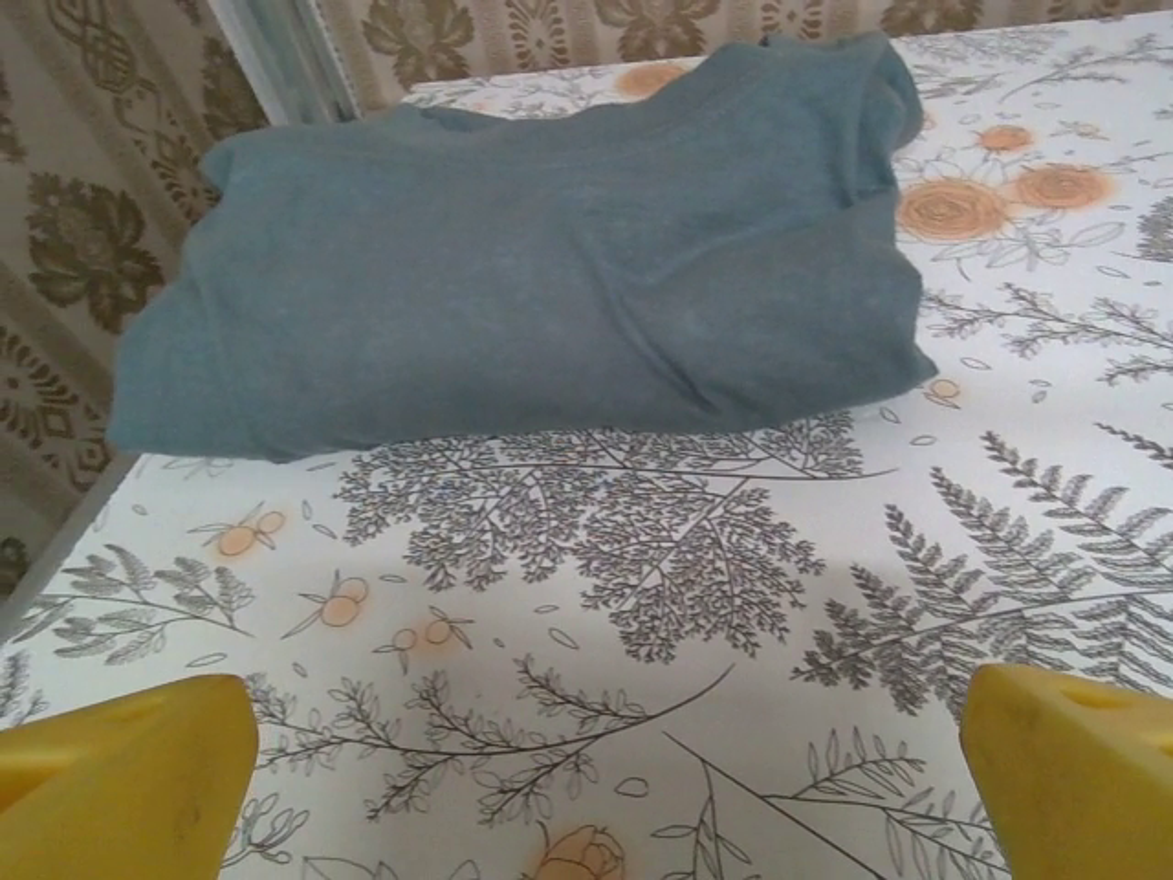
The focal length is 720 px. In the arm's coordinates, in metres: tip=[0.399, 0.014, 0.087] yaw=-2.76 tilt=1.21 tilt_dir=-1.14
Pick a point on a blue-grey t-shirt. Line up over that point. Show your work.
Blue-grey t-shirt: at (532, 257)
Where the gripper would land: (657, 844)
Offset right in the picture ≈ -0.021 m
Offset up in the picture ≈ 0.140 m
Picture right, in the arm's axes = (cos(yaw), sin(yaw)) = (cos(-2.76), sin(-2.76)) = (-0.928, -0.372)
Picture up, in the arm's axes = (-sin(yaw), cos(yaw)) = (0.372, -0.928)
Move = offset right · picture right + offset up · picture up = -0.021 · (-0.928, -0.372) + 0.140 · (0.372, -0.928) = (0.072, -0.122) m
Goal = tip + move = (0.399, 0.014) + (0.072, -0.122) = (0.471, -0.108) m
Distance to move = √(0.072² + (-0.122)²) = 0.142 m
Lined up already (within 0.02 m)? 0.142 ≥ 0.02, so no
